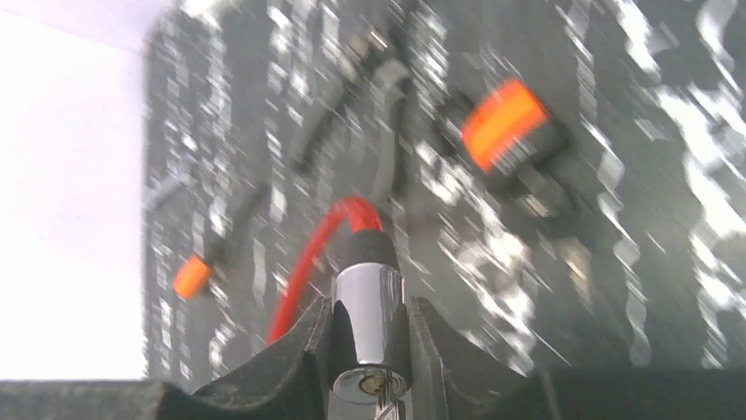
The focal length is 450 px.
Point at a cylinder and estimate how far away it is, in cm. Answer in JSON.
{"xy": [370, 317], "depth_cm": 13.5}
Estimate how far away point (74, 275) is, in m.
0.664
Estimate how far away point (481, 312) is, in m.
0.249
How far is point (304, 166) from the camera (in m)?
0.378
